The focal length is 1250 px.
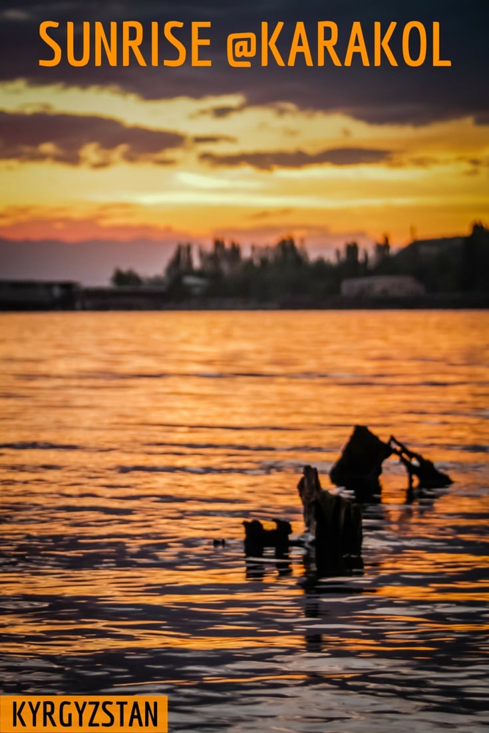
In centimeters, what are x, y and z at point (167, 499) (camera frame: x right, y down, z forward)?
(-186, 321, 2995)

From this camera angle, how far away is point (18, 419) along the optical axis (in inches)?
2063

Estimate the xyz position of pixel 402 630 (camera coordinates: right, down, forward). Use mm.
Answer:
(2141, 3590, 16906)

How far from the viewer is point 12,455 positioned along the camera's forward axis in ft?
131

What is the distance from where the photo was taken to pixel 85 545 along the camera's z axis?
2355 cm

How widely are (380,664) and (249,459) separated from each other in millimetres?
23132

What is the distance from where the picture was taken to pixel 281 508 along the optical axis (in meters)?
28.6

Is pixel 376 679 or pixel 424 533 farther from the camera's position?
pixel 424 533

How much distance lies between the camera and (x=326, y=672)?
584 inches

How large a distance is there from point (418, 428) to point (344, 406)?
11495mm

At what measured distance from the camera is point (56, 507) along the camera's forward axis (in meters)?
28.6

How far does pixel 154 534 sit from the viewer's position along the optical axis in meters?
24.9

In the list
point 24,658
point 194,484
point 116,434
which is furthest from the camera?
point 116,434

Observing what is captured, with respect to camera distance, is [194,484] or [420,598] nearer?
[420,598]

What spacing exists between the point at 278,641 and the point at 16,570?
6549 millimetres

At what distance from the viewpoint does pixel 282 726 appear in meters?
12.9

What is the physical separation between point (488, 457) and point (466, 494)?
27.6 ft

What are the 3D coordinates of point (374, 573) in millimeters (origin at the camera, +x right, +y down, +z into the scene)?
(2186, 3463, 20875)

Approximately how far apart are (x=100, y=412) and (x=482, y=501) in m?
30.1

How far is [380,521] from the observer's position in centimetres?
2728

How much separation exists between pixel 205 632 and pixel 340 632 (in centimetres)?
182

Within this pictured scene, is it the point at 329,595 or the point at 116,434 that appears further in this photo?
the point at 116,434

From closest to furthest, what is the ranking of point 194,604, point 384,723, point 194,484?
point 384,723
point 194,604
point 194,484
